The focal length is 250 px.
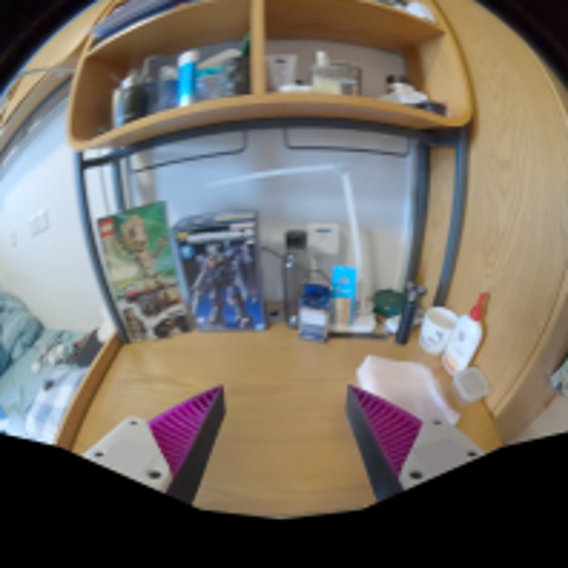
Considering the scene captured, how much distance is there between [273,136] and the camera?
0.592 meters

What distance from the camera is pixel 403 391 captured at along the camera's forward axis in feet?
1.420

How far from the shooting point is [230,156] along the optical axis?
614mm

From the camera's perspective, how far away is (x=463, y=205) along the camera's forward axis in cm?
45.5

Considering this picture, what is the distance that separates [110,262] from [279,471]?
60.7cm

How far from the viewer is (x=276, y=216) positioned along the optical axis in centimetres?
69.5

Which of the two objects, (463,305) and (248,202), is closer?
(463,305)

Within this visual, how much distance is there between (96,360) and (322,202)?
76.5 cm

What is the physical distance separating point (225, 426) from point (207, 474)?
0.111 m

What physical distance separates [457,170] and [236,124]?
1.661ft

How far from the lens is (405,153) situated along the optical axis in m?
0.601

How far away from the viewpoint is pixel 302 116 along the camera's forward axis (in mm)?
444

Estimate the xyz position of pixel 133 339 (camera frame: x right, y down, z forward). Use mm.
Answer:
(-441, 160, 627)

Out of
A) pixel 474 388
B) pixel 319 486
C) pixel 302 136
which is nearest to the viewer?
pixel 319 486

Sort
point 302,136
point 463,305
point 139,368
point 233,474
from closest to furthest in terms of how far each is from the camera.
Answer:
point 233,474 < point 463,305 < point 139,368 < point 302,136

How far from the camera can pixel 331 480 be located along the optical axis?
30.5 cm

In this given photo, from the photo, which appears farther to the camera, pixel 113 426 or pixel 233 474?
pixel 113 426

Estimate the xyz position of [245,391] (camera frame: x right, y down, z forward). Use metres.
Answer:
(-0.081, 0.224, 0.488)

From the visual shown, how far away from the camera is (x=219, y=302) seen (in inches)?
24.31

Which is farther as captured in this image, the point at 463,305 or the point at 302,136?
the point at 302,136

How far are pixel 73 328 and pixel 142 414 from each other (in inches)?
34.02

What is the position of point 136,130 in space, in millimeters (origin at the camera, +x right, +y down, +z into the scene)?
(-277, -294, 342)

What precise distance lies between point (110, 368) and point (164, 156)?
61.3 cm
